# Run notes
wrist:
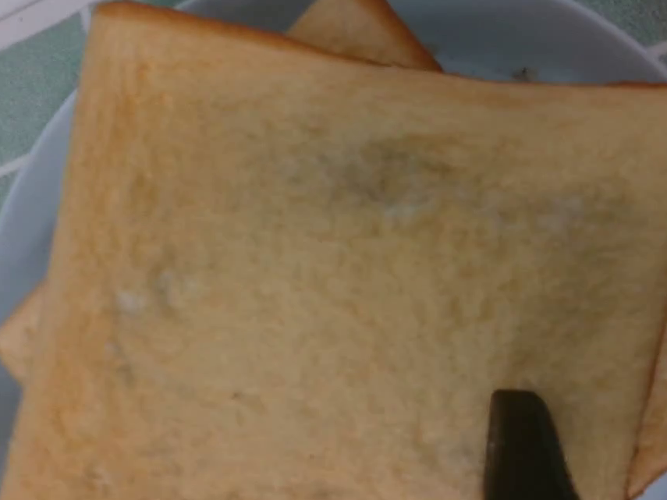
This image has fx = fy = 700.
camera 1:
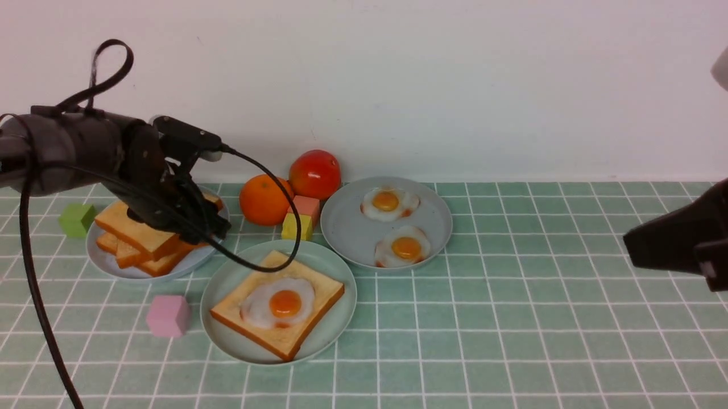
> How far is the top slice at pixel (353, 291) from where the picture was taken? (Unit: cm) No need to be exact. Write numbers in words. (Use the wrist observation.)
twelve centimetres
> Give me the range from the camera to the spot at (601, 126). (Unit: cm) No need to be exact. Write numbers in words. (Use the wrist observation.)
eleven centimetres
